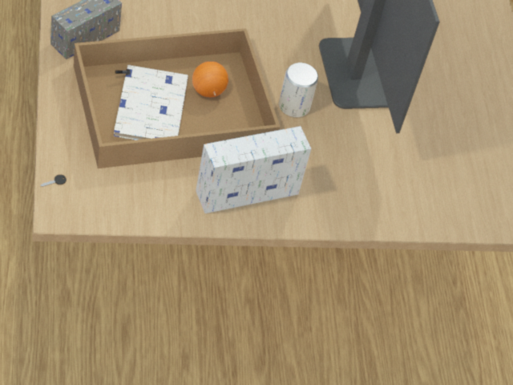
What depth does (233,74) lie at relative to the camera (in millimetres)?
3019

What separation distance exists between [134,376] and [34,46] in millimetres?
1190

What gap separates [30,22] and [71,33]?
1.226 meters

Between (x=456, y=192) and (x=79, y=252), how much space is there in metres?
1.175

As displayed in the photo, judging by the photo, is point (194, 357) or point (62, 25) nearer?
point (62, 25)

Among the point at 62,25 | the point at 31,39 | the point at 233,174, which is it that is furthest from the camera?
the point at 31,39

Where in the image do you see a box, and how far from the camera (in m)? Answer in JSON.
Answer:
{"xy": [252, 169], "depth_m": 2.698}

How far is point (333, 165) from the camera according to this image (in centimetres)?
290.2

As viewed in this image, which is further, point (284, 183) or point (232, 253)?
point (232, 253)

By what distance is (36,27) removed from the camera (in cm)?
408.5

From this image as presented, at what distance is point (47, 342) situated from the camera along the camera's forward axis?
341.4cm

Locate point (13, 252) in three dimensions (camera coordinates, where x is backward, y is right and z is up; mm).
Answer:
(-3567, -666, -164)

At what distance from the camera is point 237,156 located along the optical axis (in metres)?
2.670

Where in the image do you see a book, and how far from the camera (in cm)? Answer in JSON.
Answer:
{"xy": [151, 104], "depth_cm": 290.9}

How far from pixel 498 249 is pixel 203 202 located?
657 millimetres

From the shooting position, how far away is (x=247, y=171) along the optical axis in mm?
2697

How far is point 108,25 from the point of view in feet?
9.856

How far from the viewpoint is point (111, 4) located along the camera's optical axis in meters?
2.972

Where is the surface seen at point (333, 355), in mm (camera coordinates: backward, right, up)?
(-3516, 207, -440)
